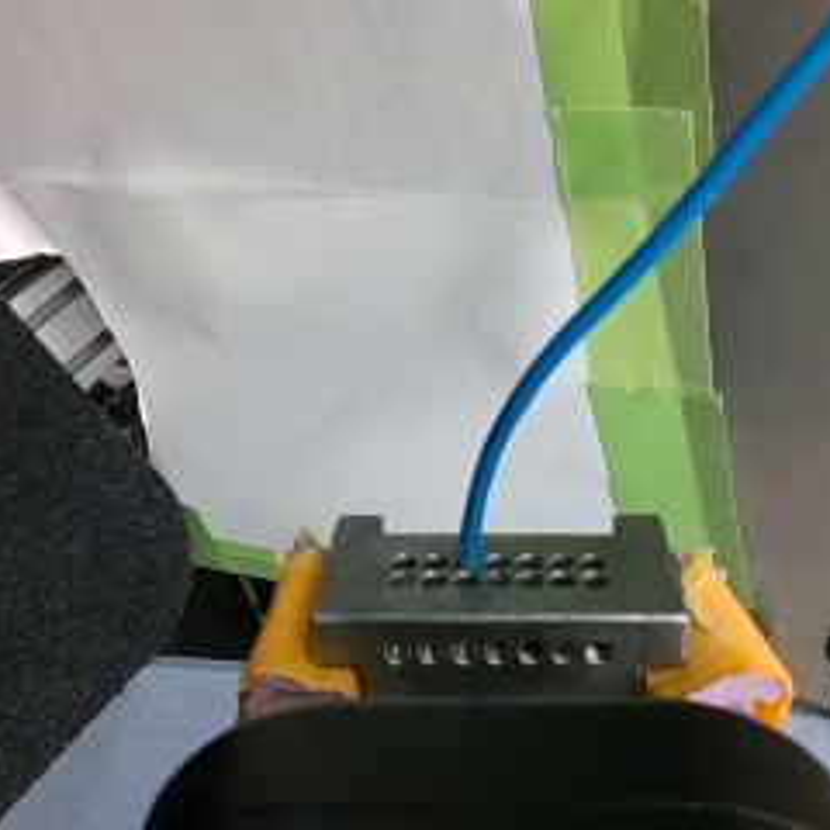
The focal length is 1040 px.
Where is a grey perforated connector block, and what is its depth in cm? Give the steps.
Pixel: (551, 624)
Endpoints: (316, 605), (683, 605)
Size in pixels = 683 - 316 = 367 px
True size ~ 4.6 cm
Depth = focal length * true size / size in pixels = 1040 * 4.6 / 367 = 13.0 cm
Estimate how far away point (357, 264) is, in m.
0.354
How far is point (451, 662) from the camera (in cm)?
13.2
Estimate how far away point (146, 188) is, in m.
0.394
